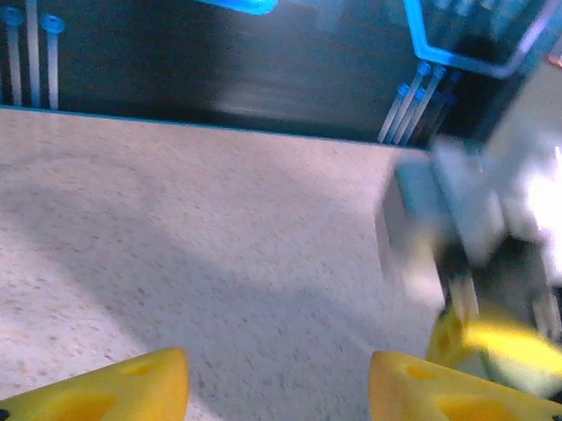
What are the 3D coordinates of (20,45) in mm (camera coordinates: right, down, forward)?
(-279, -177, 430)

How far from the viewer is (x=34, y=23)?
423 mm

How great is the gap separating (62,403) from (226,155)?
437 mm

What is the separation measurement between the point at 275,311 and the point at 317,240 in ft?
0.370

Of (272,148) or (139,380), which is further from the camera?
(272,148)

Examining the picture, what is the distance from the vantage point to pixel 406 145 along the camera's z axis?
29.43 inches

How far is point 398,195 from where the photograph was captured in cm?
11.8

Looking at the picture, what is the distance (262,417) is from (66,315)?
14.4 centimetres

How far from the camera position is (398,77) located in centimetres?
64.9

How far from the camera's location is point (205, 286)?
0.319 metres

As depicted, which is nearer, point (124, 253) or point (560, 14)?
point (124, 253)

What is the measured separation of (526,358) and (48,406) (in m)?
0.153

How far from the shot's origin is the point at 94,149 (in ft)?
1.365

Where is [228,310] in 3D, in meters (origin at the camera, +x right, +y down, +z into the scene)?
(-0.040, 0.076, 0.307)

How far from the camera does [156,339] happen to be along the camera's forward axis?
0.268 m

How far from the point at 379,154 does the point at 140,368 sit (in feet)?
1.983

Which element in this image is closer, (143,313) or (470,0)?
(143,313)

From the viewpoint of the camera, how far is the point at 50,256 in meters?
0.293

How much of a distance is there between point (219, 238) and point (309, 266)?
0.087 m

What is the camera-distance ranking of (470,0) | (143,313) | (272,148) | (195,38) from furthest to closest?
(470,0) > (272,148) > (195,38) > (143,313)

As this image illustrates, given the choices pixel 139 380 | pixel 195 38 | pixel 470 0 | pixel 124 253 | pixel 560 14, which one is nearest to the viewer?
pixel 139 380

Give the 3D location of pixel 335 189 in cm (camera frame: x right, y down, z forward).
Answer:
(6.7, -2.6, 50.9)

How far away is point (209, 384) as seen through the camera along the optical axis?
255 mm
